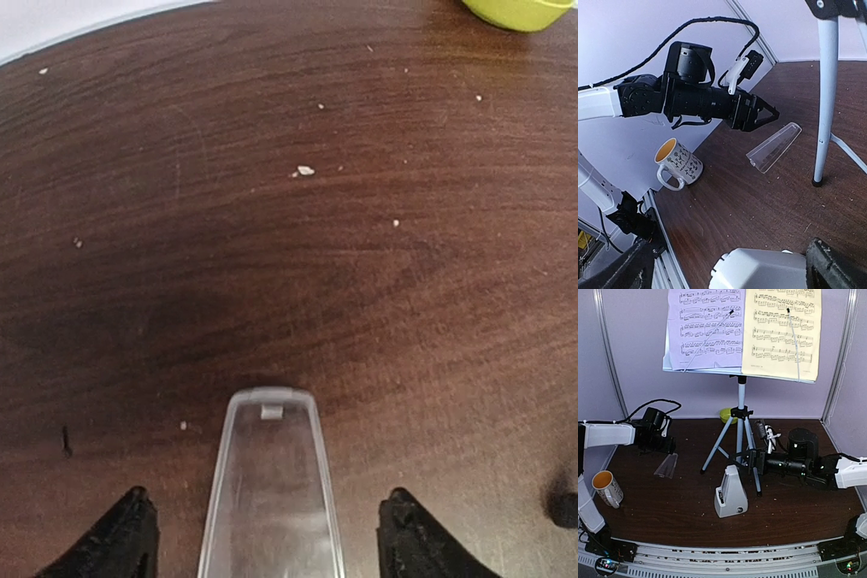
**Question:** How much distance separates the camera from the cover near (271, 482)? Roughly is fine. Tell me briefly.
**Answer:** It's 17 cm away.

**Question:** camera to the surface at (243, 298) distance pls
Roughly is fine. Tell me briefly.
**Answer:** Roughly 19 cm.

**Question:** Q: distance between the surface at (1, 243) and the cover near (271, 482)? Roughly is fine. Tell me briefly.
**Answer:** The distance is about 20 cm.

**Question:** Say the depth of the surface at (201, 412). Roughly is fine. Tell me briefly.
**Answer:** The surface at (201, 412) sits about 17 cm away.

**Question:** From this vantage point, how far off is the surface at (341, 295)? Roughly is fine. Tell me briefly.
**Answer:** It's roughly 19 cm from the lens.

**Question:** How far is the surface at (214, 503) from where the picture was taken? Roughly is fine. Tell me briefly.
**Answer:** The camera is 16 cm from the surface at (214, 503).

